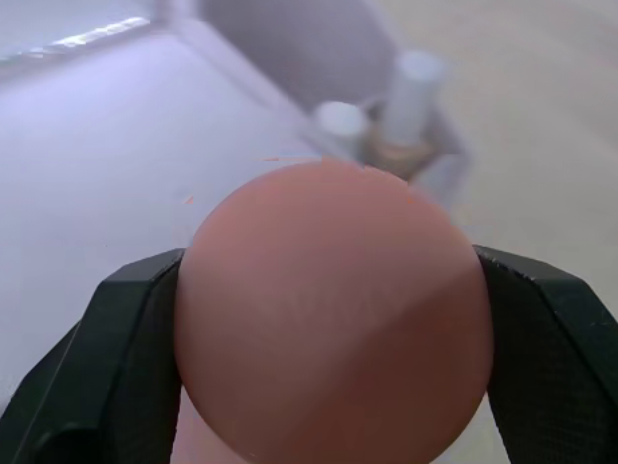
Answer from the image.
- the point at x=500, y=256 depth (from camera): 9.2 centimetres
- the pink makeup sponge located at x=333, y=319 range from camera: 8.1 centimetres
